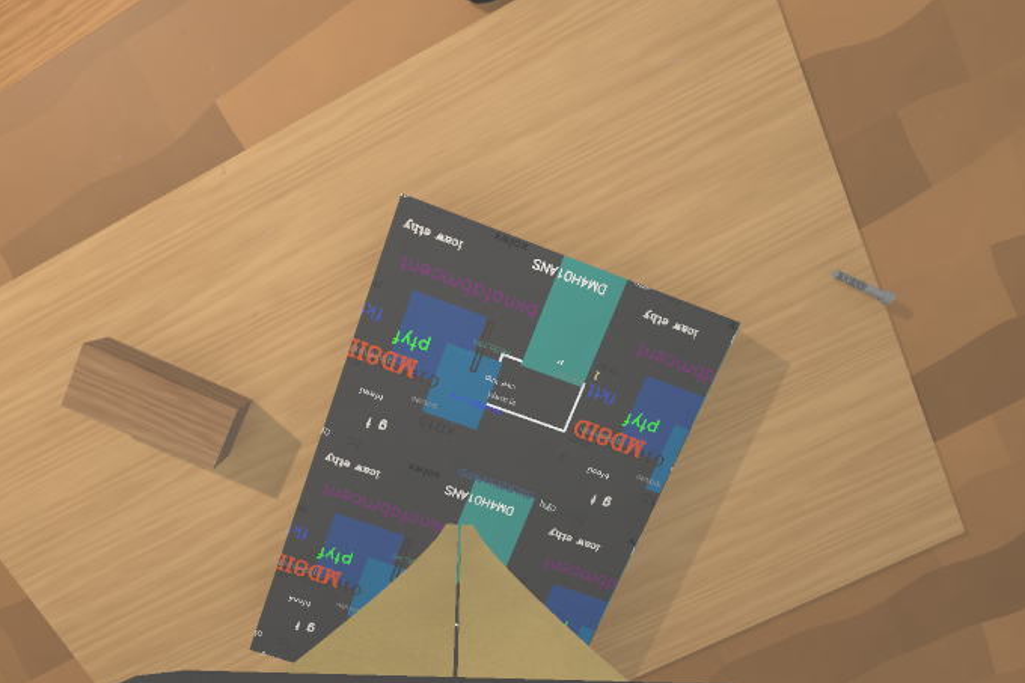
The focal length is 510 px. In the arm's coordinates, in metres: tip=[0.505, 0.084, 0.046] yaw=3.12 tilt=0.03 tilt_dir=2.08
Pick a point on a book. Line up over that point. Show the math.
Book: pixel (492, 425)
Going straight down, the gripper lands at: (459, 420)
Error right in the picture ≈ 0.016 m
Error up in the picture ≈ -0.003 m
Picture right, in the arm's axes = (cos(yaw), sin(yaw)) = (cos(3.12), sin(3.12)) = (-1.000, 0.022)
Picture up, in the arm's axes = (-sin(yaw), cos(yaw)) = (-0.022, -1.000)
Move = error right · picture right + error up · picture up = 0.016 · (-1.000, 0.022) + (-0.003) · (-0.022, -1.000) = (-0.016, 0.003) m
New position = tip + move = (0.505, 0.084) + (-0.016, 0.003) = (0.489, 0.087) m
Distance to move = √((-0.016)² + 0.003²) = 0.016 m
Lined up before the move (within 0.02 m)? 0.016 < 0.02, so yes
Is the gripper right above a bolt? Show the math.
Bolt: pixel (864, 287)
Going straight down, the gripper lands at: (459, 420)
Error right in the picture ≈ 0.196 m
Error up in the picture ≈ 0.066 m
Picture right, in the arm's axes = (cos(yaw), sin(yaw)) = (cos(3.12), sin(3.12)) = (-1.000, 0.022)
Picture up, in the arm's axes = (-sin(yaw), cos(yaw)) = (-0.022, -1.000)
Move = error right · picture right + error up · picture up = 0.196 · (-1.000, 0.022) + 0.066 · (-0.022, -1.000) = (-0.197, -0.062) m
New position = tip + move = (0.505, 0.084) + (-0.197, -0.062) = (0.308, 0.022) m
Distance to move = √((-0.197)² + (-0.062)²) = 0.207 m
Lined up (within 0.02 m)? 0.207 ≥ 0.02, so no
